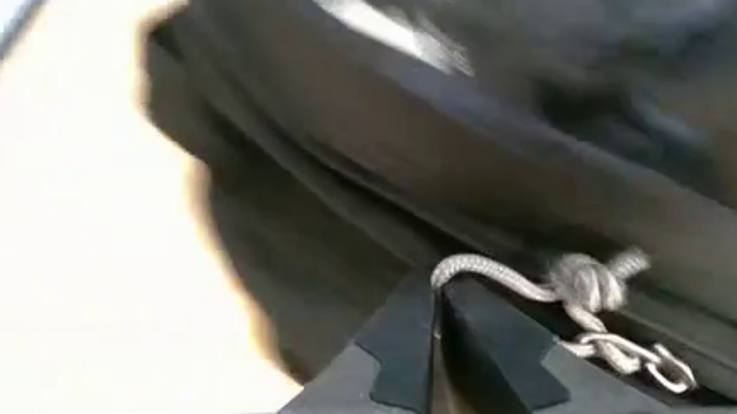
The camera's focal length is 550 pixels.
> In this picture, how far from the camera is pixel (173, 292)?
I'd estimate 20 centimeters.
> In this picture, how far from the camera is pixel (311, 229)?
I'd estimate 20 centimeters.
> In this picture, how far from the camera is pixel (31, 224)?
I'd estimate 22 centimeters.
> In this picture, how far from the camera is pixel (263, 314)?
I'd estimate 19 centimeters.
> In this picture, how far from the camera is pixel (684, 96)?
I'd estimate 15 centimeters.
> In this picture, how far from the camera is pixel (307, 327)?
I'd estimate 19 centimeters.
